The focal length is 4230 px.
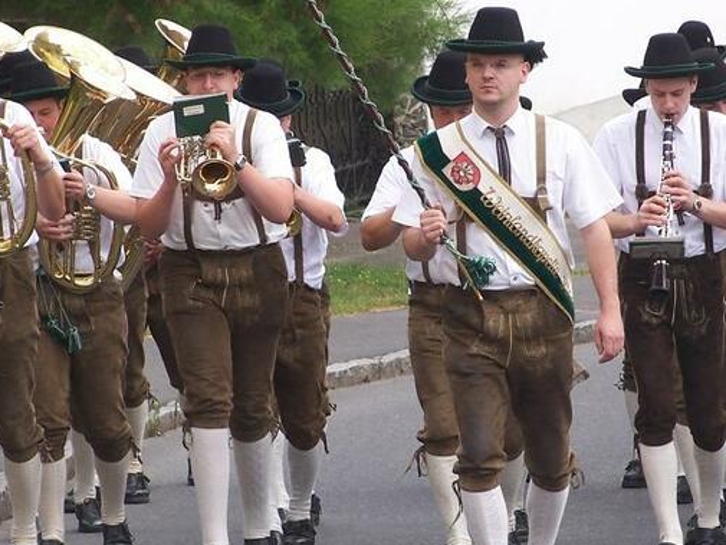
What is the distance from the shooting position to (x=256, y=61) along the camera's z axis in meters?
17.4

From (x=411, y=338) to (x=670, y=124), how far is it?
1.37 m

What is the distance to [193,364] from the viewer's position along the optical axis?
1595 cm

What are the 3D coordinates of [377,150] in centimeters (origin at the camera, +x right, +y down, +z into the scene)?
(15, -126, 4348)

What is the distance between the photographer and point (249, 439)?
649 inches

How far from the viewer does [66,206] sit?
16631mm

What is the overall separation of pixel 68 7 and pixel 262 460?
57.5 ft

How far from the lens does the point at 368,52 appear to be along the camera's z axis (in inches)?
1359

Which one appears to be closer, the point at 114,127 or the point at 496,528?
the point at 496,528

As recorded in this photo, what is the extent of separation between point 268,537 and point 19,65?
2401mm

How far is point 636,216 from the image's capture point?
16.1 meters

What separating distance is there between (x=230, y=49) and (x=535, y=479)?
96.2 inches

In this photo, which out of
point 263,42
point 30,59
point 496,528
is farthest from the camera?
point 263,42

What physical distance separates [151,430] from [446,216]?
351 inches

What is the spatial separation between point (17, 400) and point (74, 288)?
3.64 ft

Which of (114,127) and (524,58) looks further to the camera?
(114,127)

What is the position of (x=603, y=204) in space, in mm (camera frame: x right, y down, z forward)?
(830, -234, 14613)

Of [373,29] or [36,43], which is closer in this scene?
[36,43]

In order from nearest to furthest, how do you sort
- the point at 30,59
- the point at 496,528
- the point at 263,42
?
the point at 496,528, the point at 30,59, the point at 263,42

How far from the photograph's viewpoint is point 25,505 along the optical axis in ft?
53.7

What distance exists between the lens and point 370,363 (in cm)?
2605

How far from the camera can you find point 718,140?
16.6m

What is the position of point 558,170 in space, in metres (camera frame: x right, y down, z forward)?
(0.68, -0.35, 14.67)
